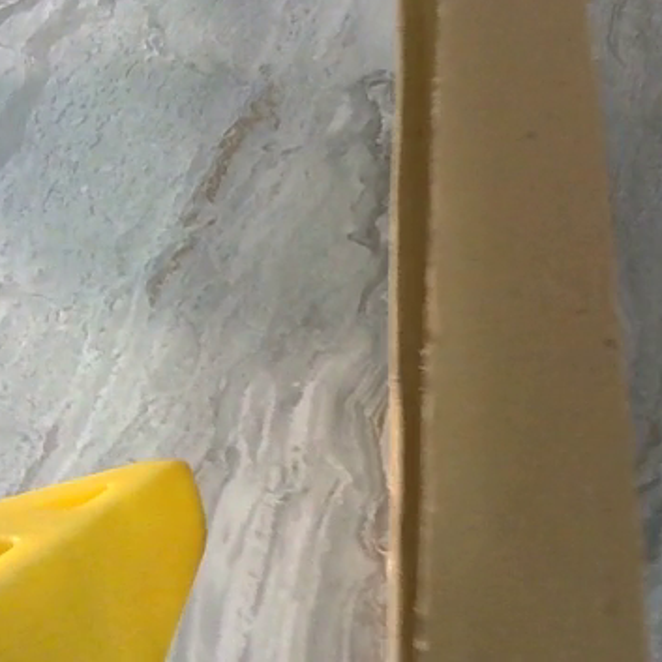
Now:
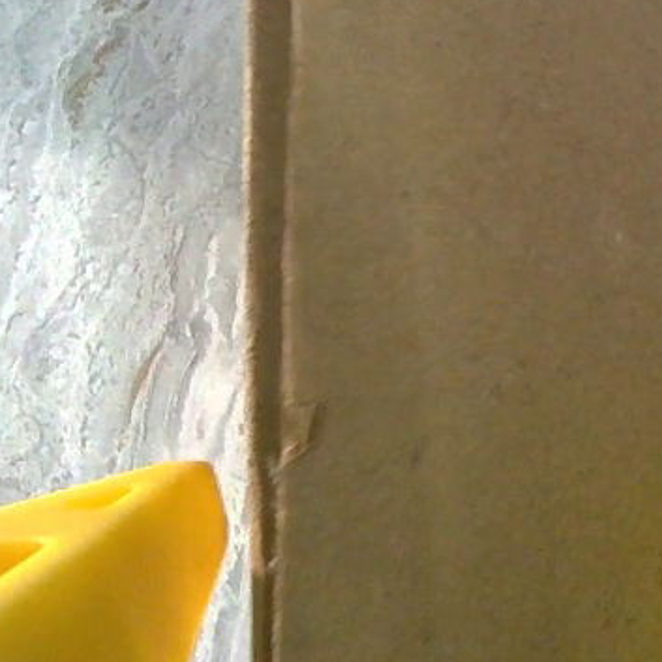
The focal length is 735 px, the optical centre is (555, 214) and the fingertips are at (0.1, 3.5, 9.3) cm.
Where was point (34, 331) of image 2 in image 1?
[101, 457]
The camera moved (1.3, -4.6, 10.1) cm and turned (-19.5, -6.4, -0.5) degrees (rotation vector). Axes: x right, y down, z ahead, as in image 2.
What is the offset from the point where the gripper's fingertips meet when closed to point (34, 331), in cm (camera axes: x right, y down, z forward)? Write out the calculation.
Match in image 1: (101, 457)
Lens distortion: small
Without the rotation = (101, 457) rotated by (19.5, 6.4, 0.5) degrees = (225, 189)
Shift in x = 225 - 34 = 191 px
Pixels from centre = 225 - 555 = -330 px
Depth = (focal length × move right - pixels from centre × move ahead) / shift = (735 × 1.3 - (-330) × 10.1) / 191 = (955.5 - (-3333)) / 191 = 4288.5 / 191 = 22.5 cm
Right of the camera ≈ -16.2 cm
Down from the camera ≈ 3.6 cm
From the fingertips = (right, down, depth) - fingertips = (-16.2, 3.6, 22.5) - (0.1, 3.5, 9.3) = (-16.3, 0.1, 13.2) cm
Between the fingers? no
